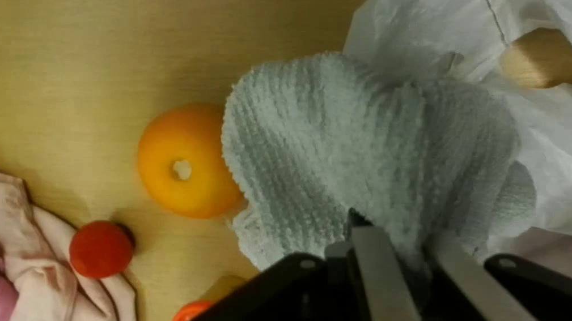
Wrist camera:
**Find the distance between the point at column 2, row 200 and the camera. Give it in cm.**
Approx. 34.6 cm.

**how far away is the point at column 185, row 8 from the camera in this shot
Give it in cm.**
Approx. 28.9 cm.

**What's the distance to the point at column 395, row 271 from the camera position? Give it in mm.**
Approx. 107 mm.

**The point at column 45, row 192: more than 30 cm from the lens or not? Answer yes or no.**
Yes.

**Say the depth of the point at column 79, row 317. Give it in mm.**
Approx. 337 mm.

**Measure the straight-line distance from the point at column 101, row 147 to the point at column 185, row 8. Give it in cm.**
Approx. 12.9 cm.

